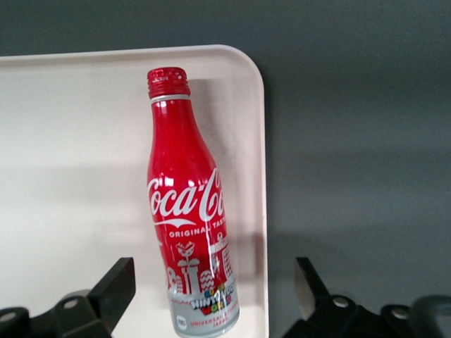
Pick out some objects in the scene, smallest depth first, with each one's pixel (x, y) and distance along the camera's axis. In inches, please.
1. red coca-cola bottle: [185, 193]; 6.5 in
2. white plastic tray: [76, 129]; 8.7 in

